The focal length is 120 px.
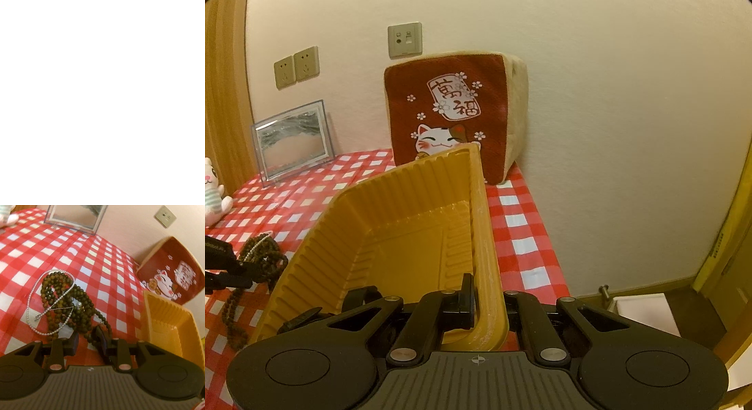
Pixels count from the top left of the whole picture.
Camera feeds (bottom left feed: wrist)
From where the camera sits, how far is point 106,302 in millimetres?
251

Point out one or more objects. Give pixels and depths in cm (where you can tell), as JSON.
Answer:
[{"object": "checked cloth", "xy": [7, 257], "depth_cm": 15.8}, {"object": "dark bead necklace", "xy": [68, 303]}, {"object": "pearl strand", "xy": [49, 308]}]

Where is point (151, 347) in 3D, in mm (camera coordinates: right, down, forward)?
(39, 32, 83)

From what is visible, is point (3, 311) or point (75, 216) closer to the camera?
point (3, 311)

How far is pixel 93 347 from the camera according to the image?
0.180 m

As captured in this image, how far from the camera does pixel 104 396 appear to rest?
4.0cm

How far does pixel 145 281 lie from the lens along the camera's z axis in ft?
1.352

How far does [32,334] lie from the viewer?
135 millimetres

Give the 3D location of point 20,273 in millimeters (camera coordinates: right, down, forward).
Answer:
(-143, -60, 163)

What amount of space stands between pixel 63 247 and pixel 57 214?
16.3 centimetres

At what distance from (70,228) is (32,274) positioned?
0.294 m

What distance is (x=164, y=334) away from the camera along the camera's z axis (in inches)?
11.26

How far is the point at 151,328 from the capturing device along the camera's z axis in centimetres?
19.6

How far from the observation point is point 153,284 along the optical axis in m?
0.404

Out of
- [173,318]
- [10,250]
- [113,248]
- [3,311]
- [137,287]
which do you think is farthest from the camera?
[113,248]

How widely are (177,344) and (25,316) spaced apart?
1.228 feet

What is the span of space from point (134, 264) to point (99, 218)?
0.836 feet

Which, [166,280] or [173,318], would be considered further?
[166,280]
